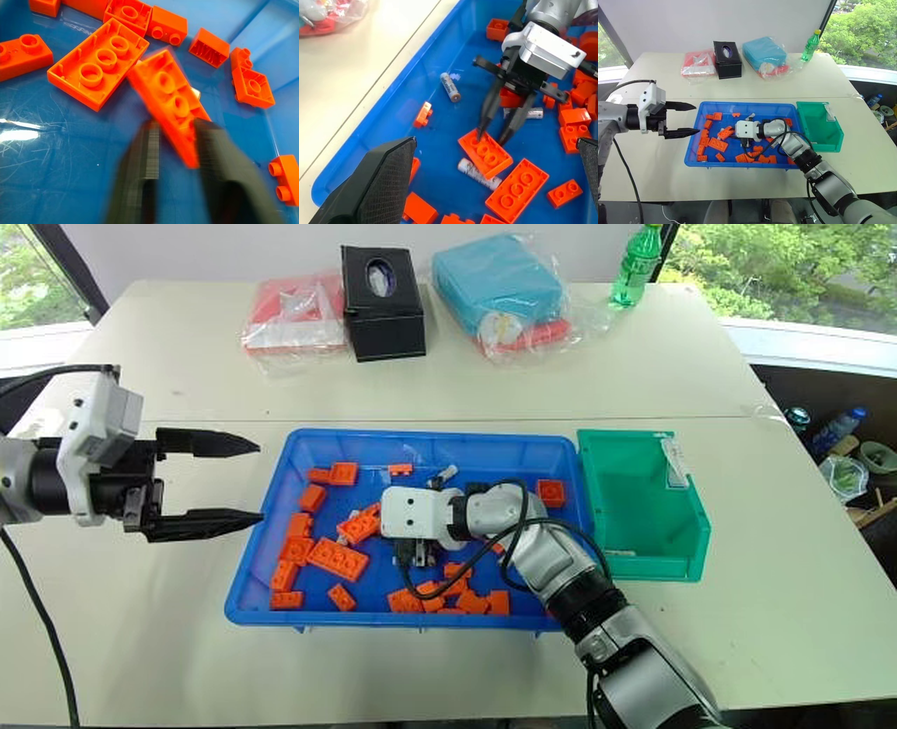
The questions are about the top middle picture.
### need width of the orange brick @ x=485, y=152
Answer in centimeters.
3.2 centimeters or so.

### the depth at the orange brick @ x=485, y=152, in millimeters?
243 millimeters, roughly.

